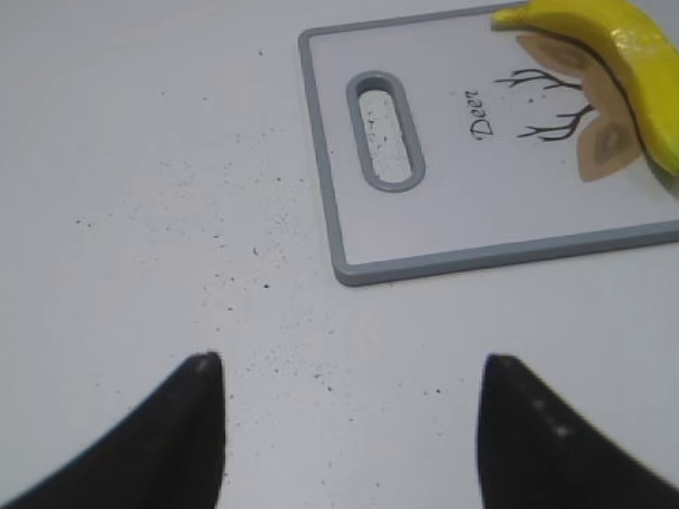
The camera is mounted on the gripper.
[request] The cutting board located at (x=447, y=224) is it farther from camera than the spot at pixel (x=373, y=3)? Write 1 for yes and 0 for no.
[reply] 0
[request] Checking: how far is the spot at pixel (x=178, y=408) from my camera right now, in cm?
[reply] 9.6 centimeters.
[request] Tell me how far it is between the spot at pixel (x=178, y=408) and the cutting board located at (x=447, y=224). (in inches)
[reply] 12.6 inches.
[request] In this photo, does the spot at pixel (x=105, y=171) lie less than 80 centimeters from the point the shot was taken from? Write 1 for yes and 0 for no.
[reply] 1
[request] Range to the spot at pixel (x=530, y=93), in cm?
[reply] 45.9 centimeters.
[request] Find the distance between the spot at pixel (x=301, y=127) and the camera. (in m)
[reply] 0.459 meters.
